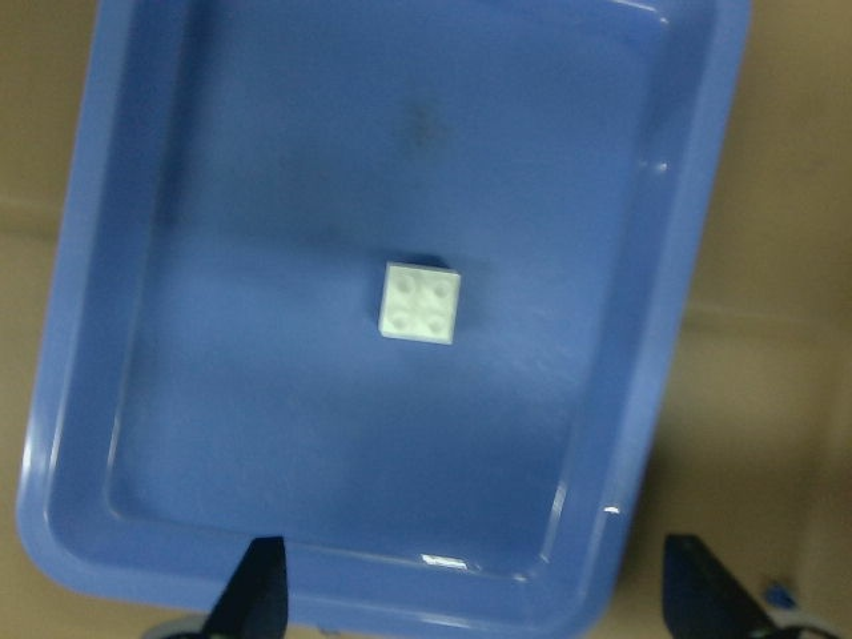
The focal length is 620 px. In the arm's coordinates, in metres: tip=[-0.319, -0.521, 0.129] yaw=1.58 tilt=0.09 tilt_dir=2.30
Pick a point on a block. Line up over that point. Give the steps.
Block: pixel (421, 293)
Spot straight below the gripper: (436, 425)
Gap right in the image ≈ -0.006 m
Gap up in the image ≈ 0.065 m
Image right, in the arm's axes = (cos(yaw), sin(yaw)) = (cos(1.58), sin(1.58)) = (-0.009, 1.000)
Image up, in the arm's axes = (-sin(yaw), cos(yaw)) = (-1.000, -0.009)
Move = gap right * image right + gap up * image up = -0.006 * (-0.009, 1.000) + 0.065 * (-1.000, -0.009) = (-0.065, -0.007) m
Goal = tip + move = (-0.319, -0.521) + (-0.065, -0.007) = (-0.384, -0.528) m
Length of the move = sqrt((-0.065)^2 + (-0.007)^2) = 0.065 m
Lined up to begin with (within 0.02 m)? 0.065 >= 0.02, so no
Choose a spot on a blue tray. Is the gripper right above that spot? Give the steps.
Blue tray: pixel (276, 149)
Spot straight below the gripper: (436, 425)
Gap right in the image ≈ -0.071 m
Gap up in the image ≈ 0.133 m
Image right, in the arm's axes = (cos(yaw), sin(yaw)) = (cos(1.58), sin(1.58)) = (-0.009, 1.000)
Image up, in the arm's axes = (-sin(yaw), cos(yaw)) = (-1.000, -0.009)
Move = gap right * image right + gap up * image up = -0.071 * (-0.009, 1.000) + 0.133 * (-1.000, -0.009) = (-0.132, -0.072) m
Goal = tip + move = (-0.319, -0.521) + (-0.132, -0.072) = (-0.451, -0.593) m
Length of the move = sqrt((-0.132)^2 + (-0.072)^2) = 0.150 m
Lined up (within 0.02 m)? 0.150 >= 0.02, so no
